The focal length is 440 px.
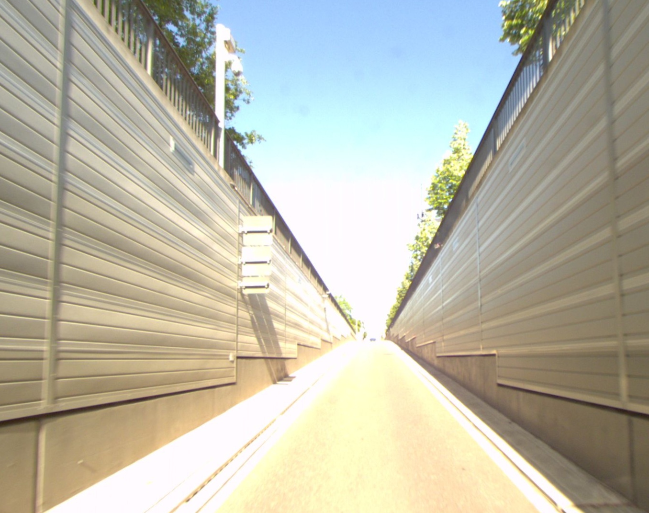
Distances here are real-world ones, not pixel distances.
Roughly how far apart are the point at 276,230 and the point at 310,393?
530cm

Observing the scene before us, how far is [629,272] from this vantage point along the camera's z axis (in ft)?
10.6

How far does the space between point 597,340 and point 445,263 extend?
8.88 metres

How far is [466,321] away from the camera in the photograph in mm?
9562

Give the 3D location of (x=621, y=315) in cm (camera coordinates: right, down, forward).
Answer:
(245, 47, 330)

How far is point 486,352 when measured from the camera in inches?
301

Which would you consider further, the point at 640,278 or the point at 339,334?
the point at 339,334

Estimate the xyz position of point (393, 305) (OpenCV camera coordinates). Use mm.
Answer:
(11136, 7748, 67320)

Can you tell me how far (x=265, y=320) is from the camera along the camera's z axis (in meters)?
11.2

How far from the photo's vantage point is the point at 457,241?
1070cm

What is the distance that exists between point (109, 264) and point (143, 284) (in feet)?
2.29

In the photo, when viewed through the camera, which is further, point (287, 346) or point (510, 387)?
point (287, 346)

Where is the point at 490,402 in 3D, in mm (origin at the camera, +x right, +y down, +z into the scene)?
(3045, 2627, 7327)

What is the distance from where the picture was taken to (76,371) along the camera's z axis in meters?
4.25

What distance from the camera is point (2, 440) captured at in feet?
11.0

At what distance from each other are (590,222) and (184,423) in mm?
5653

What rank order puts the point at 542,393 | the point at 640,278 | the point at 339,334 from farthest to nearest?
1. the point at 339,334
2. the point at 542,393
3. the point at 640,278

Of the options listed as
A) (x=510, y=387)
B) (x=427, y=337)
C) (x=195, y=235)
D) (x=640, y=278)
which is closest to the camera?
(x=640, y=278)

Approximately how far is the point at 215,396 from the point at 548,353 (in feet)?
17.9

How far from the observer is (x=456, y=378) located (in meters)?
10.7

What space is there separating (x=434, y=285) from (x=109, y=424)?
11713 mm

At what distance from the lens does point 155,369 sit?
5.67m

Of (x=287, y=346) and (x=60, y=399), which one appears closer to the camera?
(x=60, y=399)
